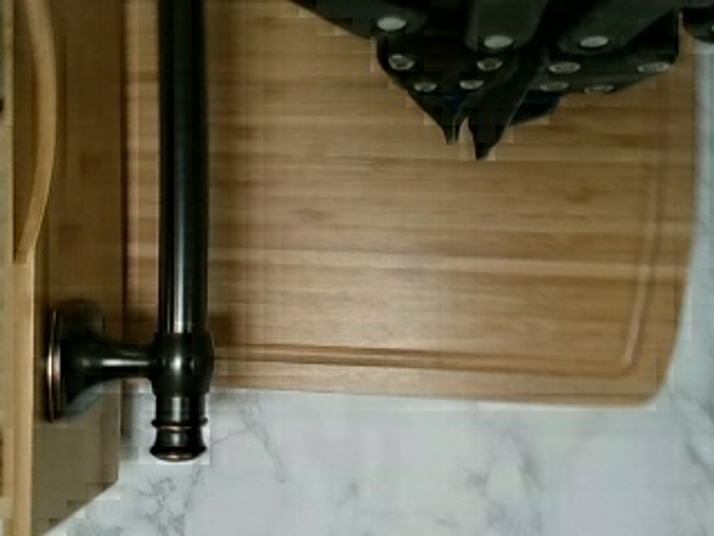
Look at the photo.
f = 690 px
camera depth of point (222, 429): 38.9 cm
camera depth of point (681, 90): 36.0 cm
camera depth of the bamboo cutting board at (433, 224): 36.5 cm
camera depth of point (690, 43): 35.9 cm
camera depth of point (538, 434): 37.6 cm
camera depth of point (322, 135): 36.7 cm
